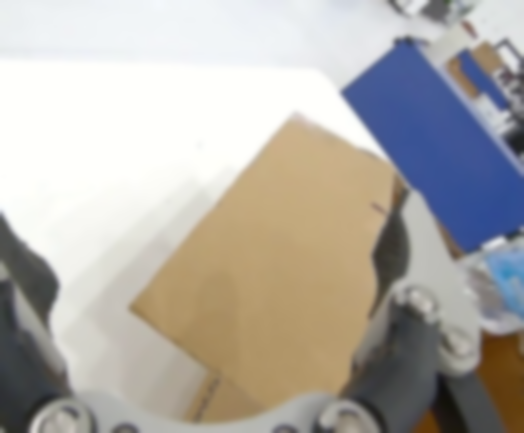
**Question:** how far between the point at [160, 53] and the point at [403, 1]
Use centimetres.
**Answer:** I'd say 573 centimeters.

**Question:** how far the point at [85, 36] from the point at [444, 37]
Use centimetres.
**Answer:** Straight line: 126 centimeters.

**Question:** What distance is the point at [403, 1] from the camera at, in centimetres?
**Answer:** 602 centimeters or so.

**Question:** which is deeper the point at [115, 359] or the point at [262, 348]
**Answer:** The point at [115, 359].

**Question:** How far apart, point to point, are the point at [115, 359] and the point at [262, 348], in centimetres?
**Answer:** I'd say 15 centimeters.

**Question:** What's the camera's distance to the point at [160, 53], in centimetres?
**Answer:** Looks like 167 centimeters.

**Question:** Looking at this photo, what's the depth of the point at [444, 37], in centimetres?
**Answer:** The camera is 120 centimeters from the point at [444, 37].

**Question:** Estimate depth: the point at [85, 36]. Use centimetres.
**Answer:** 138 centimeters.

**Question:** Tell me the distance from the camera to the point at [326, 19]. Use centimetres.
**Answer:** Somewhere near 383 centimeters.

